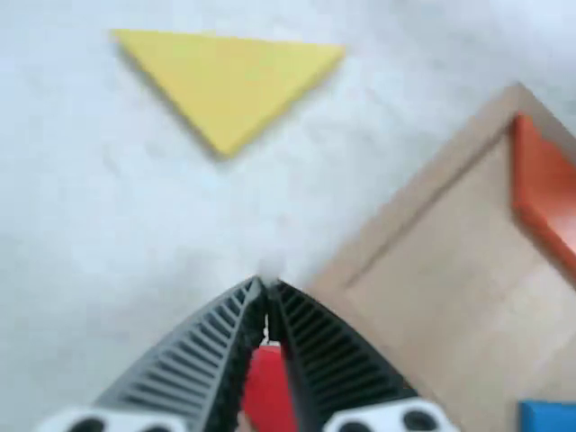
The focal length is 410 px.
**Question:** From the camera, how far is the yellow triangle near (229, 77)?
1: 0.255 m 2: 0.400 m 3: 0.162 m
**Answer:** 3

**Question:** Estimate depth: pixel (551, 89).
1: 0.092 m 2: 0.168 m
**Answer:** 2

**Question:** Give me the depth of the red triangle near (268, 391).
1: 0.090 m 2: 0.052 m 3: 0.155 m
**Answer:** 3

